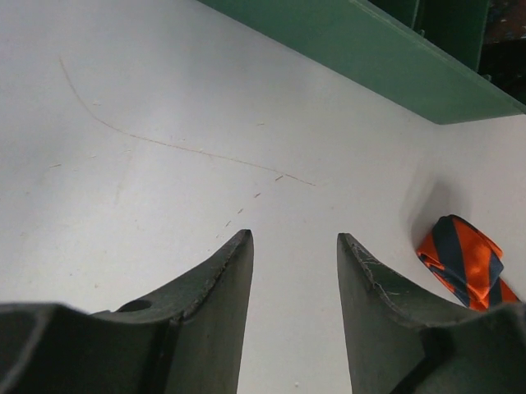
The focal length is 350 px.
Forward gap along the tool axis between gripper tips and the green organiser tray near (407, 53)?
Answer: 11.3 cm.
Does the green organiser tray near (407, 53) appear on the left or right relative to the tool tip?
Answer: Right.
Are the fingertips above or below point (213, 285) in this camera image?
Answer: Above.
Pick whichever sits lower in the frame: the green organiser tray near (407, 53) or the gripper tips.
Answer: The gripper tips.
